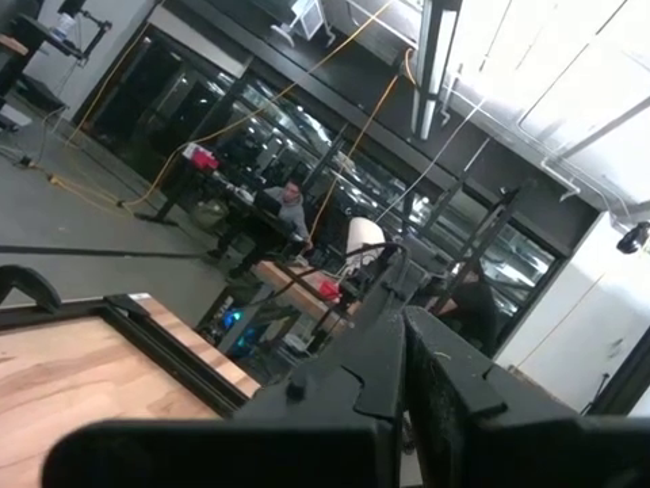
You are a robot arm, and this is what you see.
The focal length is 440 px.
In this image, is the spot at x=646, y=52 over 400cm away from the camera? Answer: nope
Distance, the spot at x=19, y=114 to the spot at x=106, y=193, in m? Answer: about 0.937m
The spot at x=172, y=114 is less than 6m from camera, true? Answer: yep
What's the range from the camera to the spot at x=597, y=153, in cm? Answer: about 367.8cm
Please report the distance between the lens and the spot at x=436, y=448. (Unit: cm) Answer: about 7.4cm
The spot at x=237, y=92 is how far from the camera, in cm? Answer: about 482.8cm
